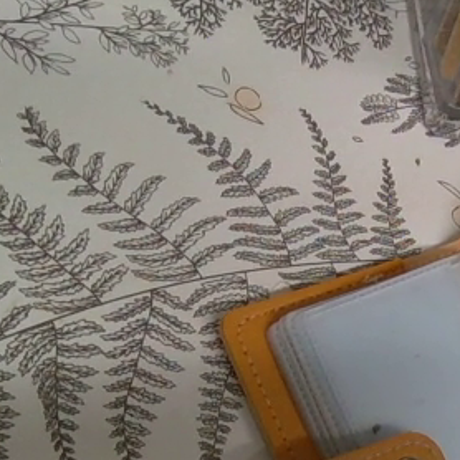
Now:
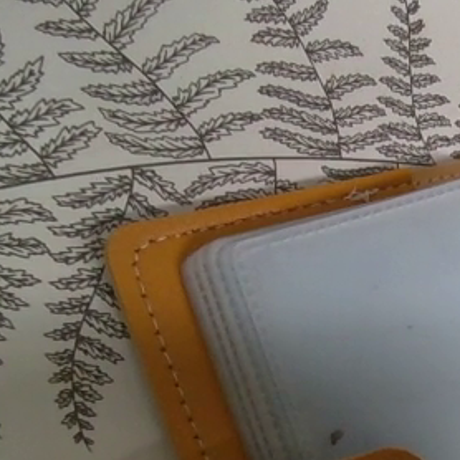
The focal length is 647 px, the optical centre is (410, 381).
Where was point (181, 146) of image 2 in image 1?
[181, 272]
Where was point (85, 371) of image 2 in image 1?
[132, 428]
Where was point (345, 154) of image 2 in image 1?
[293, 262]
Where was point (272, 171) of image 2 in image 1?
[244, 280]
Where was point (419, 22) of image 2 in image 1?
[336, 165]
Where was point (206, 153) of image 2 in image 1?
[198, 274]
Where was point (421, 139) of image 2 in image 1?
[347, 244]
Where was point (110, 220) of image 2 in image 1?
[139, 327]
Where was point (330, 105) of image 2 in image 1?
[279, 230]
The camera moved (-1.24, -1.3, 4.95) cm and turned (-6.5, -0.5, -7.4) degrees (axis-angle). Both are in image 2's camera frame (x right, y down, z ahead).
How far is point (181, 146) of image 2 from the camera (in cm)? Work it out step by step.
In image 1: (181, 272)
Lens distortion: small
Corrected for the turn = (181, 272) rotated by (6.5, 0.5, 7.4) degrees = (202, 166)
Parallax in x = 202 − 181 = 21 px
Pixels from centre = 202 − 410 = -208 px
Depth = (focal length × move right − pixels from centre × move ahead) / parallax = (647 × (-1.24) − (-208) × 4.95) / 21 = (-802.28 − (-1029.6)) / 21 = 227.32 / 21 = 10.8 cm
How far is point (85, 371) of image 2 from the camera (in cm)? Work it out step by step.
In image 1: (132, 428)
Lens distortion: small
Corrected for the turn = (132, 428) rotated by (6.5, 0.5, 7.4) degrees = (139, 319)
Parallax in x = 139 − 85 = 54 px
Pixels from centre = 139 − 410 = -271 px
Depth = (focal length × move right − pixels from centre × move ahead) / parallax = (647 × (-1.24) − (-271) × 4.95) / 54 = (-802.28 − (-1341.45)) / 54 = 539.17 / 54 = 10.0 cm
